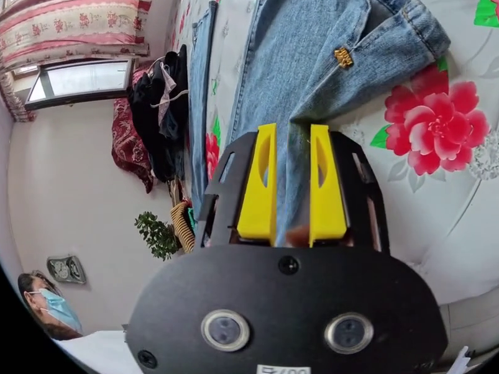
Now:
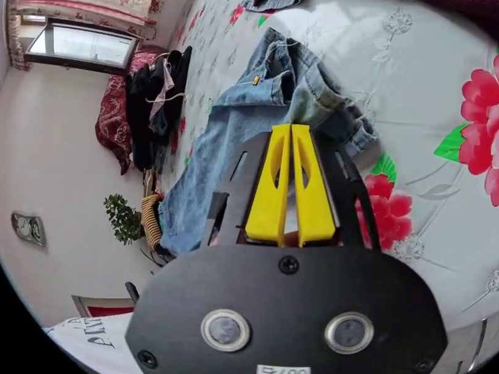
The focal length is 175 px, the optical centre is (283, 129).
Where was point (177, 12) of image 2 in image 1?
[164, 22]
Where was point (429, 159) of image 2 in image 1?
[474, 31]
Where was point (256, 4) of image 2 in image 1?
out of view
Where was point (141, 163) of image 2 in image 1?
[162, 174]
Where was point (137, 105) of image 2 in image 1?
[143, 114]
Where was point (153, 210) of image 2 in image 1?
[184, 218]
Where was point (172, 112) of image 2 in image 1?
[179, 111]
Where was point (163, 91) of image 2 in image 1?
[166, 92]
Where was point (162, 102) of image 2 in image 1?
[167, 103]
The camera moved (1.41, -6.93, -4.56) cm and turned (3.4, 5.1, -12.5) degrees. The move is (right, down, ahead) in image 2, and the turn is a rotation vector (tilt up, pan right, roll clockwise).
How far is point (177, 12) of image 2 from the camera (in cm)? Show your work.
Same point in image 1: (164, 22)
Lens distortion: too large to triangulate
Depth by eye ≈ 145.2 cm
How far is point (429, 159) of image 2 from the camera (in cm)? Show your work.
Same point in image 1: (474, 31)
Lens distortion: too large to triangulate
Depth by eye ≈ 13.8 cm
